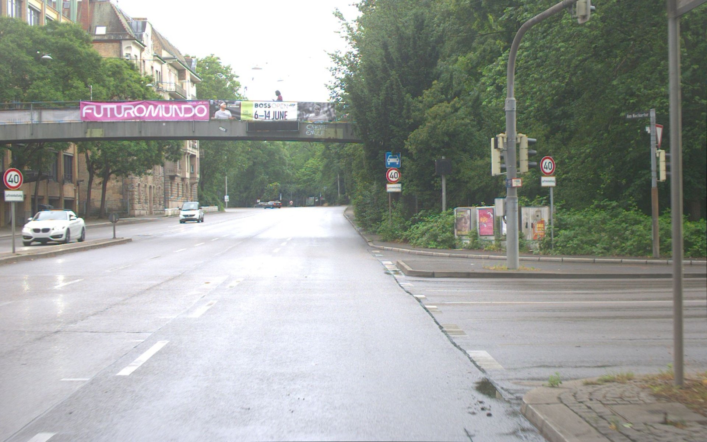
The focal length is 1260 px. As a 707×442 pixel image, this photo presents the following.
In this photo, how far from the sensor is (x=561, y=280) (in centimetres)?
2701

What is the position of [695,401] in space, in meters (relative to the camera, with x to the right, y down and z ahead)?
(2.50, 1.34, 9.18)

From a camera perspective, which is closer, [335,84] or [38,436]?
[38,436]

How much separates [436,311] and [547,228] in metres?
22.3

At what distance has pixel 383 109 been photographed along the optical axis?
49882mm

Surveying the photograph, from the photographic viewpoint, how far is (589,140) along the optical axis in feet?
154

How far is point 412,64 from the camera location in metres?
49.8

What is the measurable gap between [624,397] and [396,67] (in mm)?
39737

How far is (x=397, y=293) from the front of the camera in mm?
22211

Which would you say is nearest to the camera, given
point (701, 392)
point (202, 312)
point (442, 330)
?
point (701, 392)

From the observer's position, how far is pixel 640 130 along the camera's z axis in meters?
42.6

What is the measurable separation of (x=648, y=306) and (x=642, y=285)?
5471 mm

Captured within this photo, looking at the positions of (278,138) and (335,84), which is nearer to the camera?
(335,84)

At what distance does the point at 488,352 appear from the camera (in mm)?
13324

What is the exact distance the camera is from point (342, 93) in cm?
5813

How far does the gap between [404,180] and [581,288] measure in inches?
982

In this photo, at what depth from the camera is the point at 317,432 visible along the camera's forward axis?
28.2 ft

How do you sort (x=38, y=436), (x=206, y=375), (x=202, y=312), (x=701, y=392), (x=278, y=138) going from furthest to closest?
(x=278, y=138)
(x=202, y=312)
(x=206, y=375)
(x=701, y=392)
(x=38, y=436)

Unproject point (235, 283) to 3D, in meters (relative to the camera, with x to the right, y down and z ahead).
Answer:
(-2.23, 1.28, 24.26)

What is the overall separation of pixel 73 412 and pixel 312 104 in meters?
51.2

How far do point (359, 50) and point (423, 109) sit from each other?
9333 millimetres

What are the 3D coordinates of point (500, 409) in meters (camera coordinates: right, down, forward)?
(1.14, 1.46, 9.58)

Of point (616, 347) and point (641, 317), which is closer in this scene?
point (616, 347)
